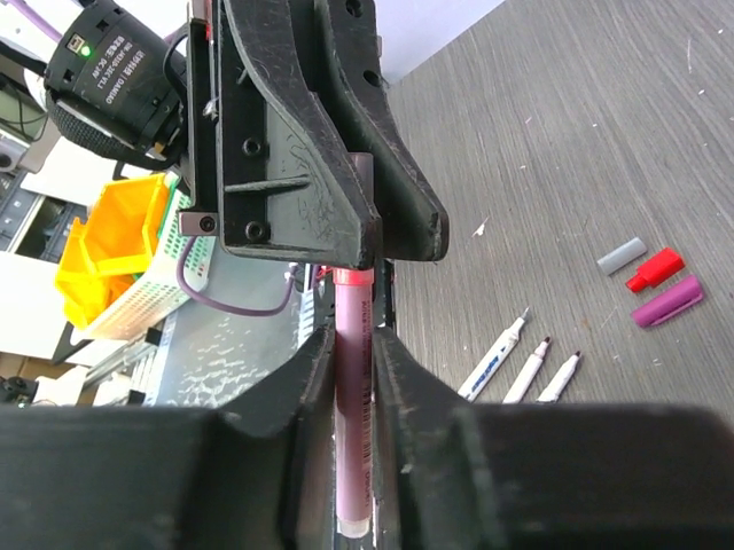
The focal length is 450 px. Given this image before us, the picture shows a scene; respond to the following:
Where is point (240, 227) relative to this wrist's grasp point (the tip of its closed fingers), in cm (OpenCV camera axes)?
(-3.9, -3.6, 0.6)

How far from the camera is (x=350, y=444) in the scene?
132mm

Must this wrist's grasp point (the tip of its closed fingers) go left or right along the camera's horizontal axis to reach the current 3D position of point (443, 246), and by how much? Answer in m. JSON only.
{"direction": "right", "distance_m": 0.024}

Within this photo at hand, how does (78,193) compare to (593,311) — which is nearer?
(593,311)

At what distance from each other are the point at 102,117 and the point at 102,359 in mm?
854

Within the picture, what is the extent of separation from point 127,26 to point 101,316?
0.660 metres

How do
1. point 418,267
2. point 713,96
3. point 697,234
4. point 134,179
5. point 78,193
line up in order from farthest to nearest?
point 78,193, point 134,179, point 418,267, point 713,96, point 697,234

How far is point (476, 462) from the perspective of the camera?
0.033m

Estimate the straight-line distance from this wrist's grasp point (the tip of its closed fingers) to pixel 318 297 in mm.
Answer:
384

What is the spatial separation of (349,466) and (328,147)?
93mm

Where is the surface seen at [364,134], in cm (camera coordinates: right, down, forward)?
(0.1, -4.4, 13.6)

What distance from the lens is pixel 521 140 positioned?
429mm

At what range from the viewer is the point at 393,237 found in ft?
0.427

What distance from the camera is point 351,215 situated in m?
0.115

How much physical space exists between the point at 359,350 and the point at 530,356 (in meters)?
0.230

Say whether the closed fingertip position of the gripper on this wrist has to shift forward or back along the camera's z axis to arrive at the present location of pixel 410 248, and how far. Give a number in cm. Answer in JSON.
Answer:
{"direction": "back", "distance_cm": 2.4}

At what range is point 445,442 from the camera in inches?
1.64

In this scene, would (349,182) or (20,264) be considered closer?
(349,182)

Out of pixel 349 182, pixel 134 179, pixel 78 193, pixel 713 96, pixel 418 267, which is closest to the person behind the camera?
pixel 349 182

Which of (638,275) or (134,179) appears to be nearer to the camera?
(638,275)

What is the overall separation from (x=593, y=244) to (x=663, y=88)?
14.1cm

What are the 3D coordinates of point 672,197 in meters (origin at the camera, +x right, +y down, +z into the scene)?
(0.216, -0.057, 0.308)

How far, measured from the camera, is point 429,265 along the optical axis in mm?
440

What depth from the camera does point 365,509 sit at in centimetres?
13.8

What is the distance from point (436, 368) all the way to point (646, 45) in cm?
32.8

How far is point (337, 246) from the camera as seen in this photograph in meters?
0.121

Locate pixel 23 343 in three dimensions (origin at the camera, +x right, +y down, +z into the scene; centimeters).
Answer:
(-229.1, 42.8, 302.7)
